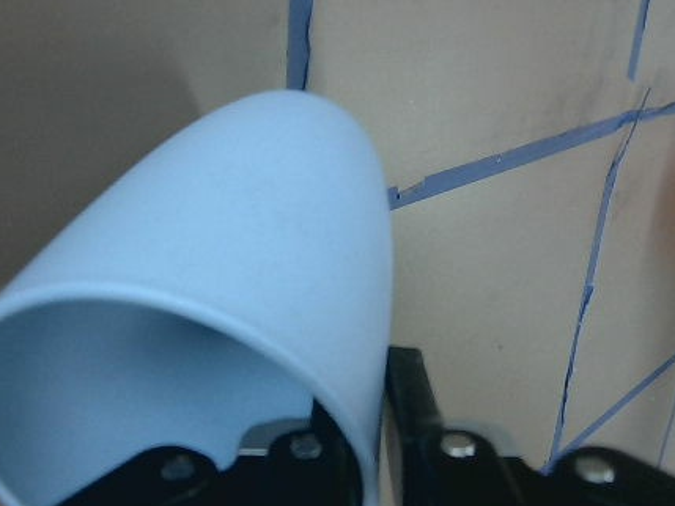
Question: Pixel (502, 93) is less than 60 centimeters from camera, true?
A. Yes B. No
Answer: A. Yes

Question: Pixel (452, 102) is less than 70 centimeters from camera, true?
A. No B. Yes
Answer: B. Yes

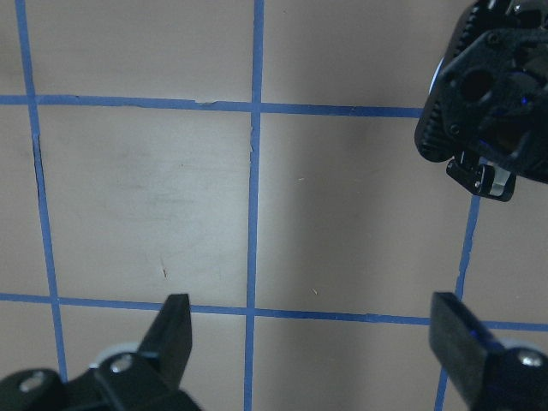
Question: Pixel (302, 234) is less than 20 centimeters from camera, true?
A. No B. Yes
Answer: A. No

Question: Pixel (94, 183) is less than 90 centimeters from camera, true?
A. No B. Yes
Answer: B. Yes

